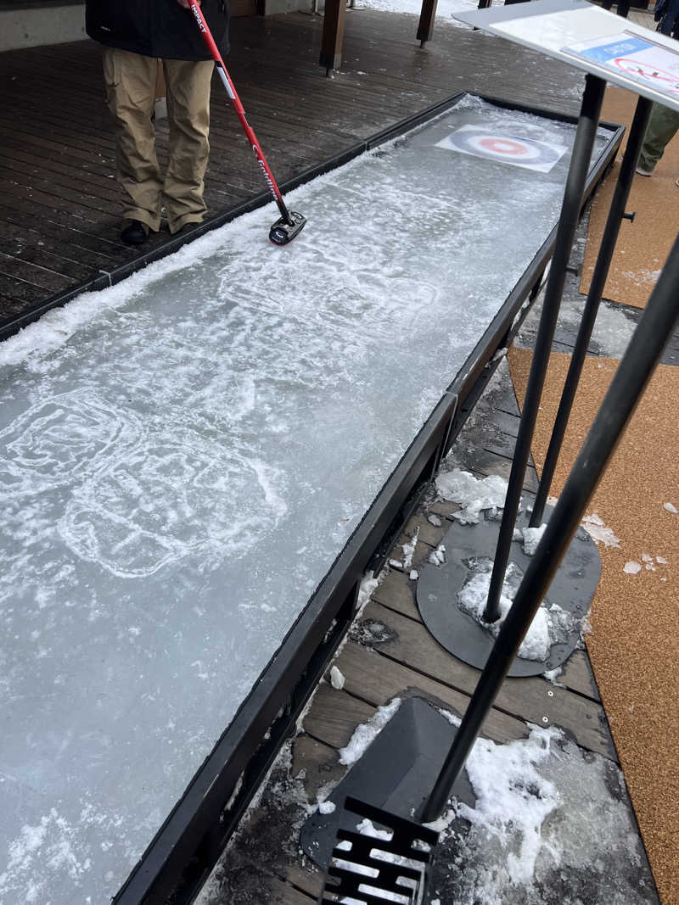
Input: From the camera's point of view, is the white target mat at <504, 148> or the black metal post at <547, 328> farther away?
A. the white target mat
B. the black metal post
Output: A
Input: What would you say the width of the round metal base plate is?
A. 0.42 m
B. 0.74 m
Output: A
Input: Estimate the distance between the camera and the round metal base plate.
A. 1.08 m
B. 3.90 m
C. 2.06 m
Output: C
Input: What's the depth of the snow pile at <541, 624> in this frame?
A. 1.92 m
B. 2.91 m
C. 0.84 m
D. 1.27 m
Output: A
